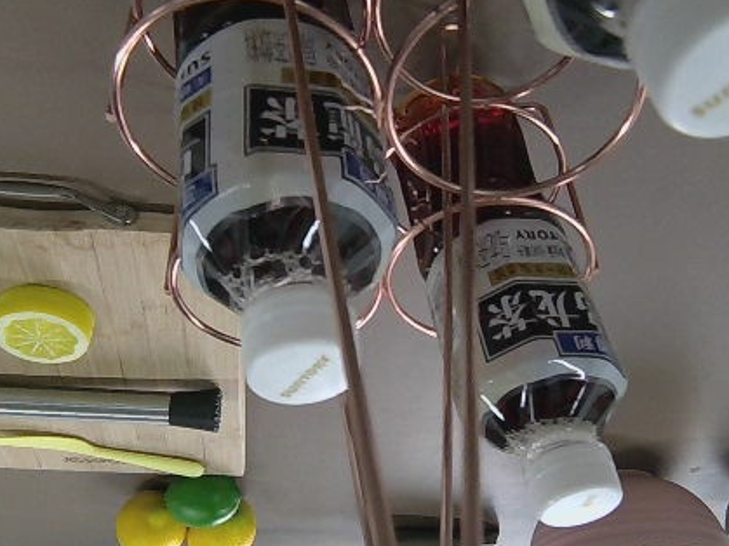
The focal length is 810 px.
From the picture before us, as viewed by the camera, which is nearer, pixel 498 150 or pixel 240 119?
pixel 240 119

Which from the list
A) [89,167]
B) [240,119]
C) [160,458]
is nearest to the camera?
[240,119]

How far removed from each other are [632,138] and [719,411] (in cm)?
34.3

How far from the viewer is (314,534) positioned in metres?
0.880

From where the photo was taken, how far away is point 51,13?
0.373 meters

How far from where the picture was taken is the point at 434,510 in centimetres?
83.4

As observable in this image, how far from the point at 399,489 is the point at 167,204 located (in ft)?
1.428

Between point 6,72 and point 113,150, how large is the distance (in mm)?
64

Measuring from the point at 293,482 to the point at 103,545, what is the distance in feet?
0.899

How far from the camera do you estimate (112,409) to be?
0.585 meters

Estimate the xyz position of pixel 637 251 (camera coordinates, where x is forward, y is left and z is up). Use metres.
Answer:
(0.509, -0.172, 0.014)

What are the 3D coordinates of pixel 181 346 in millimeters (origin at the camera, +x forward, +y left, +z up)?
(560, 126, -51)

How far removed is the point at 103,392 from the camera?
59.0 cm

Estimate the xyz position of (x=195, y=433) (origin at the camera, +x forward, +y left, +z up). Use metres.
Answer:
(0.661, 0.138, -0.132)

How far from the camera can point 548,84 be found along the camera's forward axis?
1.337 ft

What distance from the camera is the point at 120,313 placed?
53.0cm

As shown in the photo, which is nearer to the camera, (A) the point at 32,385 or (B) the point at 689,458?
(A) the point at 32,385

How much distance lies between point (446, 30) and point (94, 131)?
0.615ft

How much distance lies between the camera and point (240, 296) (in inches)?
9.81

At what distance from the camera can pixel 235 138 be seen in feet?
0.824

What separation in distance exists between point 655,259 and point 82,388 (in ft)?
1.349

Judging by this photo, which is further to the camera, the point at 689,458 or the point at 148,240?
the point at 689,458

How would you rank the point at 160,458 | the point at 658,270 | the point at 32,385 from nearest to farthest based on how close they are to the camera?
the point at 658,270 < the point at 32,385 < the point at 160,458
